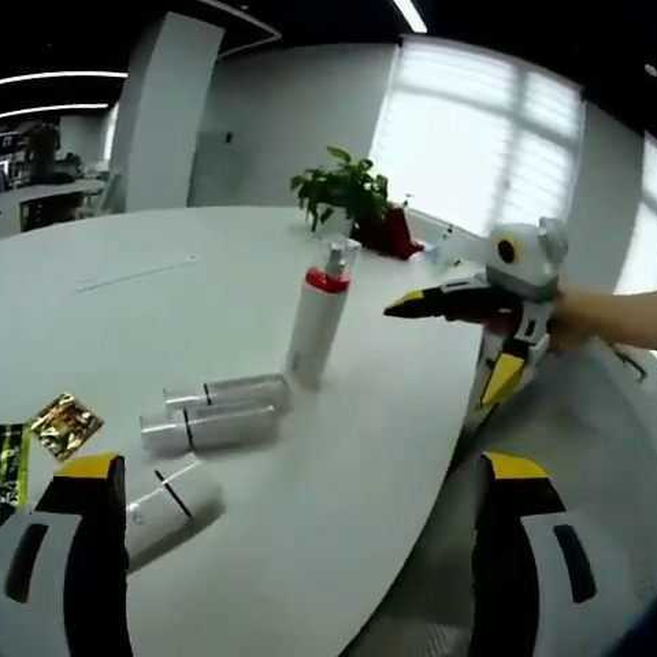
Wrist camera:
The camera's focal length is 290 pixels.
Q: If the gripper fingers can only open to 90 millimeters, is the bottle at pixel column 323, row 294 narrow enough to fit between them?
A: yes
Q: Should the bottle go down or up in the frame in order to reach the potted plant?
A: up
Q: Using the potted plant as the baseline, is the bottle closer to the camera or farther from it?
A: closer
